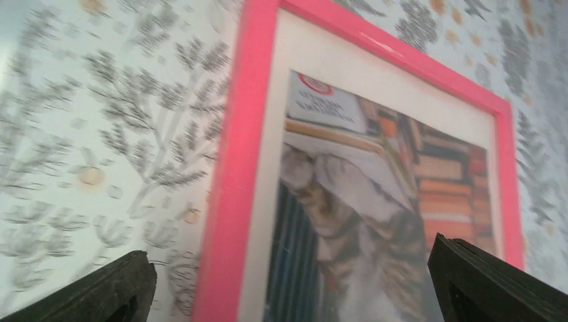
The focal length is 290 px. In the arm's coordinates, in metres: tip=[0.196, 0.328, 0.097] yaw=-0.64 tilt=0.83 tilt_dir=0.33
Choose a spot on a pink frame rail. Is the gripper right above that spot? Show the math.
Pink frame rail: at (220, 281)
Going straight down, the gripper lands at: (219, 248)
Gap right in the picture ~ 0.000 m
Gap up in the picture ~ -0.017 m
Picture right, in the arm's axes = (cos(yaw), sin(yaw)) = (cos(-0.64), sin(-0.64)) = (0.802, -0.597)
Picture up, in the arm's axes = (-sin(yaw), cos(yaw)) = (0.597, 0.802)
Move = gap right * picture right + gap up * picture up = 0.000 * (0.802, -0.597) + (-0.017) * (0.597, 0.802) = (-0.010, -0.014) m
Goal = tip + move = (0.196, 0.328) + (-0.010, -0.014) = (0.186, 0.314) m
Length of the move = sqrt((-0.010)**2 + (-0.014)**2) = 0.017 m
Lined up (within 0.02 m)? 0.017 < 0.02, so yes
